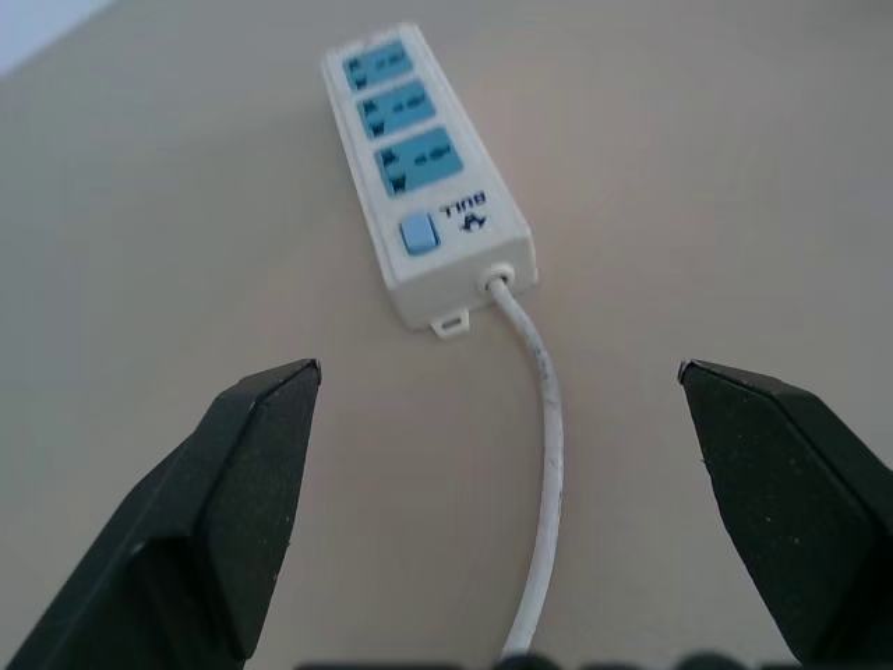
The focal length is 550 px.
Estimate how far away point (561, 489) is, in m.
0.173
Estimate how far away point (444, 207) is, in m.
0.201
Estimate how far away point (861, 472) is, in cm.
6.4
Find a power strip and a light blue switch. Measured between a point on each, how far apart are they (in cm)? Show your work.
Power strip: pixel (448, 226), depth ≈ 19.6 cm
Light blue switch: pixel (420, 236), depth ≈ 19.4 cm
Offset across the image ≈ 1.1 cm
Depth offset = 19.6 - 19.4 = 0.2 cm
Total distance = √(offset across the image² + depth offset²) = √(1.1² + 0.2²) = 1.1 cm
